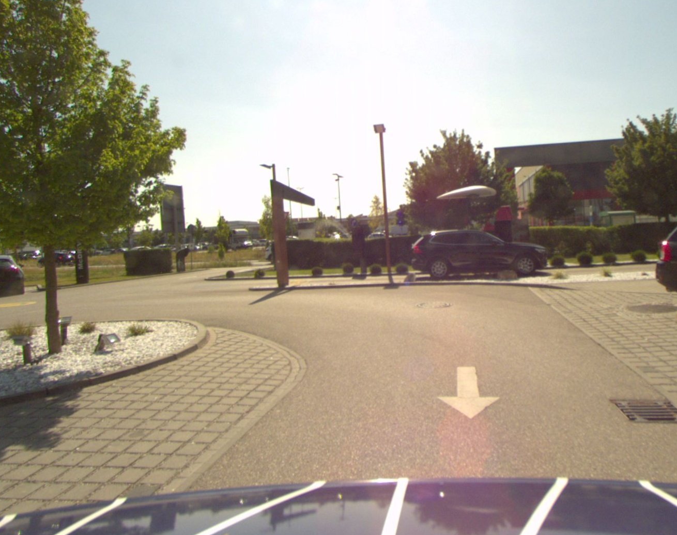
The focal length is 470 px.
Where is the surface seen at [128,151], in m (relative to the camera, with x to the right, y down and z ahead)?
(-2.59, -1.49, 6.37)

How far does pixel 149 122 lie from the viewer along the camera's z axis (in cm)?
687

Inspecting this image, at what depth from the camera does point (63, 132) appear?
6414 millimetres

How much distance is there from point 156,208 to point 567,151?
5812 cm

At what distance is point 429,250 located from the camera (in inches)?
613

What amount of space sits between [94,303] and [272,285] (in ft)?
17.9

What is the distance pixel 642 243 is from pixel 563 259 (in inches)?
159

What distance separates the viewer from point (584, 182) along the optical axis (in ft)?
178

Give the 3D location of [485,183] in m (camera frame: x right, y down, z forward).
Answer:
(6.89, -3.87, 20.83)

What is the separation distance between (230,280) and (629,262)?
16002 mm

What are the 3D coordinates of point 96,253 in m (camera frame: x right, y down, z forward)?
(-3.12, -0.20, 6.76)

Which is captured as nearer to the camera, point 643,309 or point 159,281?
point 643,309

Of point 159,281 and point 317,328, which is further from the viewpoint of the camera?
point 159,281

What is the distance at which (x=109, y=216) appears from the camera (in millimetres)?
6150

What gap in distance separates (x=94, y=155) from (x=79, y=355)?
316 cm

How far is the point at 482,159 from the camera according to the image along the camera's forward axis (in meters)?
23.0

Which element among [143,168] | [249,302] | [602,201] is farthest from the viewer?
[602,201]

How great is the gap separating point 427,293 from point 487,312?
3239 millimetres

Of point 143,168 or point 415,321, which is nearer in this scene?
point 143,168

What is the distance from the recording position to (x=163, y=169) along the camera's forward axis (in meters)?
6.45

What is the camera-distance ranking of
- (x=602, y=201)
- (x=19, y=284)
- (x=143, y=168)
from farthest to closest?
(x=602, y=201)
(x=19, y=284)
(x=143, y=168)

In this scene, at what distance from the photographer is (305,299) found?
42.6 feet

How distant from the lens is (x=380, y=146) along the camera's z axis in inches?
739
